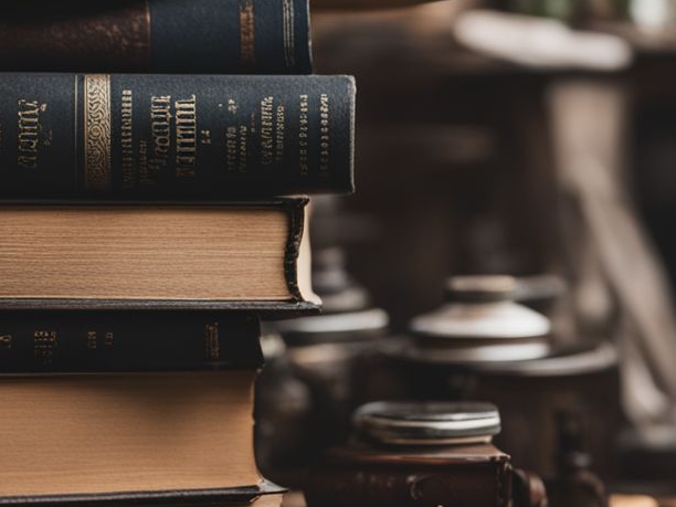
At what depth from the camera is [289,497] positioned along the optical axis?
46.8 inches

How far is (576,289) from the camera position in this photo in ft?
8.27

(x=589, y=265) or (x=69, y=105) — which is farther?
(x=589, y=265)

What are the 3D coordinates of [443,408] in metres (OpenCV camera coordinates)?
(0.07, 0.11, 1.04)

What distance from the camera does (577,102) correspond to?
110 inches

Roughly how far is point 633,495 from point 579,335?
977 millimetres

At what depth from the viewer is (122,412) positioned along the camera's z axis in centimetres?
89

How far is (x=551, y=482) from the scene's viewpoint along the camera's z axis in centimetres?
114

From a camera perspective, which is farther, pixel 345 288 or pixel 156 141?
pixel 345 288

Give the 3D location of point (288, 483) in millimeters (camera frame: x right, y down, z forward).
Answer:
(-40, 187, 1220)

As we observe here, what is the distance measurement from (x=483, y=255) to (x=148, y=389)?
3.62 ft

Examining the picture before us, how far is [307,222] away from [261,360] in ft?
0.35

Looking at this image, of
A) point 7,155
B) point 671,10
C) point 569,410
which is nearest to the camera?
point 7,155

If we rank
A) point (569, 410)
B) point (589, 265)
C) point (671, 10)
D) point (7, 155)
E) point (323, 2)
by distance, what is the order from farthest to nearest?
point (671, 10)
point (589, 265)
point (569, 410)
point (323, 2)
point (7, 155)

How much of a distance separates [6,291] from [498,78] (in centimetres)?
205

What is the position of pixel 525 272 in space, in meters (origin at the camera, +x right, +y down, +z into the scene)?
(0.31, 0.03, 2.48)

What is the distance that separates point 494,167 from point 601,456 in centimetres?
160

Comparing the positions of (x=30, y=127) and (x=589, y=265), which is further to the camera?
(x=589, y=265)

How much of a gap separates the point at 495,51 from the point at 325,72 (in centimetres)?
58

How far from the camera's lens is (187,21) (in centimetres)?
93

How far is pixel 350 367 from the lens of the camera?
1.32m

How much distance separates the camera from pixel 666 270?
3613 millimetres

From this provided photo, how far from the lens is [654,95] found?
3711 millimetres
